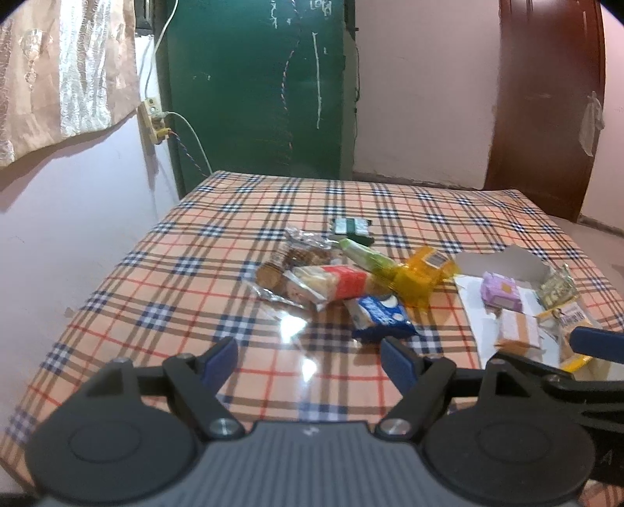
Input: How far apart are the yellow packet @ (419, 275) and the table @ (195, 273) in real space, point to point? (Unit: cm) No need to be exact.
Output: 28
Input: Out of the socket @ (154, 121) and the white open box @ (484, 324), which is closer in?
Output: white open box
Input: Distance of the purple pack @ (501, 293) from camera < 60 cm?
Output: Yes.
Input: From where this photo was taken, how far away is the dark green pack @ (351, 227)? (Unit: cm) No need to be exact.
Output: 42
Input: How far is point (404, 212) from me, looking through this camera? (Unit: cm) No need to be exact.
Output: 52
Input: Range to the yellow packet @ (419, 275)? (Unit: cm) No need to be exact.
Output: 31
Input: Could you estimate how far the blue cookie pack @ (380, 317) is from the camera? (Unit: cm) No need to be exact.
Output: 27
